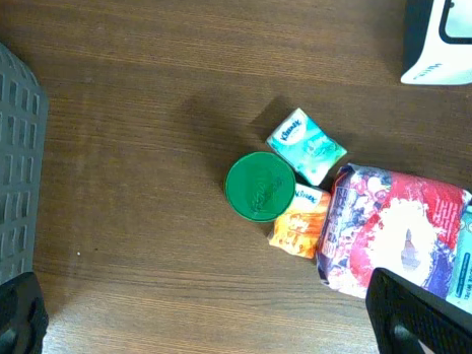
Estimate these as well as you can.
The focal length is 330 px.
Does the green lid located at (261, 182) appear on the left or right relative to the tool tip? Right
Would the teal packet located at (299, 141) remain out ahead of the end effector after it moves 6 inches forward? Yes
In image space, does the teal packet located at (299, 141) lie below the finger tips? No
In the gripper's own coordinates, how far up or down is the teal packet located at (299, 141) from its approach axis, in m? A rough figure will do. Down by 0.06 meters
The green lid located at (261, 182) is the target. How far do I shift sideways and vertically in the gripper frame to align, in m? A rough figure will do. Right by 0.05 meters, down by 0.07 meters
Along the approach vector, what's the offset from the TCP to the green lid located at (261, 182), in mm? 204 millimeters
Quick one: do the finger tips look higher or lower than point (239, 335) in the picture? Higher
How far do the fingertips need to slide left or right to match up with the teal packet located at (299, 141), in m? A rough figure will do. Right by 0.10 meters
